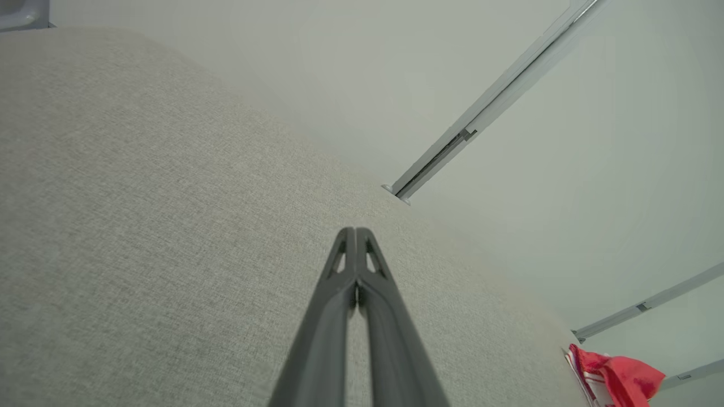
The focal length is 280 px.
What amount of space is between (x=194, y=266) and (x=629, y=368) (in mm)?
671

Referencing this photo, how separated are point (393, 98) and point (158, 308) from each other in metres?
0.665

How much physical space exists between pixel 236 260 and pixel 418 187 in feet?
2.256

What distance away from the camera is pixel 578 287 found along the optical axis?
1.017 metres

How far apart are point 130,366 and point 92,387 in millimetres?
16

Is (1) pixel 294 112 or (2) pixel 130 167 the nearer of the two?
(2) pixel 130 167

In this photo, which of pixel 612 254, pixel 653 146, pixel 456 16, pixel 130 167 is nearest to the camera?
pixel 130 167

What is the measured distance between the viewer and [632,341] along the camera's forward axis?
113.1cm

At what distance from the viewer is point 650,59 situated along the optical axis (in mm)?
591

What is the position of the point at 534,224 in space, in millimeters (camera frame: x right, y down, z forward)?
(538, 27, 871)

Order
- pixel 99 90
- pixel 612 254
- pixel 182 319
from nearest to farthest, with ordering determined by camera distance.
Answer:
1. pixel 182 319
2. pixel 99 90
3. pixel 612 254

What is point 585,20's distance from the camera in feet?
1.863

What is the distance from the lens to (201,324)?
0.533 ft

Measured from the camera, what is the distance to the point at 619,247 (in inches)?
35.44

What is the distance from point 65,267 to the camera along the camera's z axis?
0.138m

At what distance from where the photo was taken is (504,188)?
807 millimetres

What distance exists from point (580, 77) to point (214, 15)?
85.3 cm

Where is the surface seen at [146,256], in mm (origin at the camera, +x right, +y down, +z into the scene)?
(-135, 25, 166)

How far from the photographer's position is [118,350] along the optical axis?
13.2 cm

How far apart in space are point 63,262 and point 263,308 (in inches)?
4.43

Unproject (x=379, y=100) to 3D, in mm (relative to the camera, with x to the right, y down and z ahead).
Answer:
(37, -289, 694)

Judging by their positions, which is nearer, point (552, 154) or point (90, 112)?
point (90, 112)

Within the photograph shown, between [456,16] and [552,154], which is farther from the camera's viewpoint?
[552,154]
